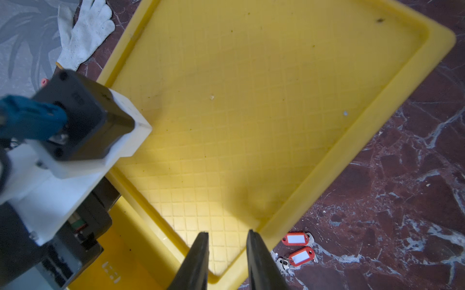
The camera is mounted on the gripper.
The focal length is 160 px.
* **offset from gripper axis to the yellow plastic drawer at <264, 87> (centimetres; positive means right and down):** 2.3, -7.2
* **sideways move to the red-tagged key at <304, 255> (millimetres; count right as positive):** 143
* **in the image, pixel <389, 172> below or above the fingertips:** above
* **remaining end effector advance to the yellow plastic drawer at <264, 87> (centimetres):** 5.0
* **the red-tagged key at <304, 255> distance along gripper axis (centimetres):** 12.7
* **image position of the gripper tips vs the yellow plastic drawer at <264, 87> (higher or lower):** lower
